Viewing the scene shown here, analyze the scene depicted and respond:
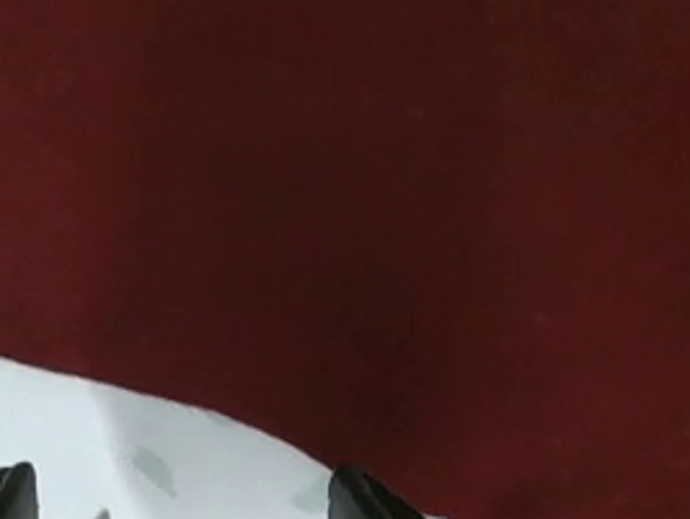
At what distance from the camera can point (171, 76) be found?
0.455 feet

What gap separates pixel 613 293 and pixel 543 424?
2.5cm

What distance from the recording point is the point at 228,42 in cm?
13.6

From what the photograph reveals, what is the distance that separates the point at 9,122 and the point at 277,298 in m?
0.05

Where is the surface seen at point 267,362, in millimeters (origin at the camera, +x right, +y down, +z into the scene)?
(-12, 16, 161)

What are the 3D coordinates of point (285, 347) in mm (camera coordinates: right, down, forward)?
(-10, 14, 160)

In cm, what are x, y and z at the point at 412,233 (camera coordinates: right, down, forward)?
(0.9, -0.3, 15.0)

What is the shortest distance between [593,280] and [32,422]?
0.310 ft

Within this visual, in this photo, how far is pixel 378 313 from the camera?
0.513 ft

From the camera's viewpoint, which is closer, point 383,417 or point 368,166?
point 368,166

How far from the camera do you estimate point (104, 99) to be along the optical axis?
0.460ft

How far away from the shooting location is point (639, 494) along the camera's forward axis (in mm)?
171

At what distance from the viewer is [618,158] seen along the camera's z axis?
0.14 meters

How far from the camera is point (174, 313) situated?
0.16m

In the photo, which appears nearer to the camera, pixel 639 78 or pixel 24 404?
pixel 639 78

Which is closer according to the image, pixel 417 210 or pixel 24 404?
pixel 417 210

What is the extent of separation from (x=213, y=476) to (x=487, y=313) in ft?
0.19

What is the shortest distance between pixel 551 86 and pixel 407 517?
2.30 inches

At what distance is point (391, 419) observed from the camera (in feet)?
0.54

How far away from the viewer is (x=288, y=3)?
134 mm
